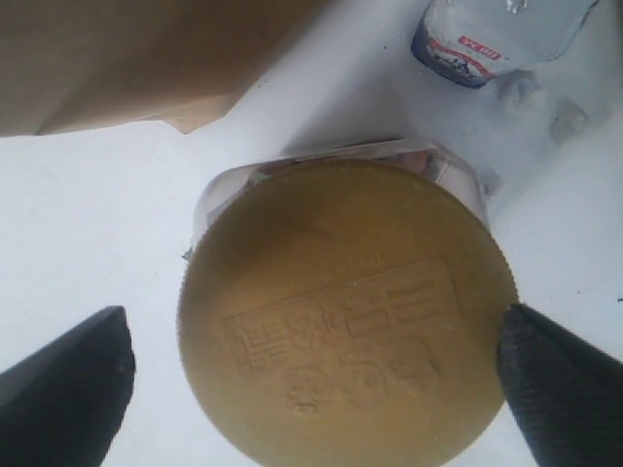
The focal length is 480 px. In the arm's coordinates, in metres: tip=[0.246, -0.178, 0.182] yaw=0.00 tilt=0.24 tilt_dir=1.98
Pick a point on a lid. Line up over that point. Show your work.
Lid: pixel (341, 311)
Going straight down, the gripper lands at: (316, 339)
Error right in the image ≈ 0.006 m
Error up in the image ≈ 0.008 m
Image right, in the arm's axes = (cos(yaw), sin(yaw)) = (cos(0.00), sin(0.00)) = (1.000, 0.000)
Image up, in the arm's axes = (-sin(yaw), cos(yaw)) = (0.000, 1.000)
Move = error right · image right + error up · image up = 0.006 · (1.000, 0.000) + 0.008 · (0.000, 1.000) = (0.006, 0.008) m
Goal = tip + move = (0.246, -0.178) + (0.006, 0.008) = (0.252, -0.170) m
Distance to move = √(0.006² + 0.008²) = 0.010 m
Lined up to begin with (within 0.02 m)? 0.010 < 0.02, so yes
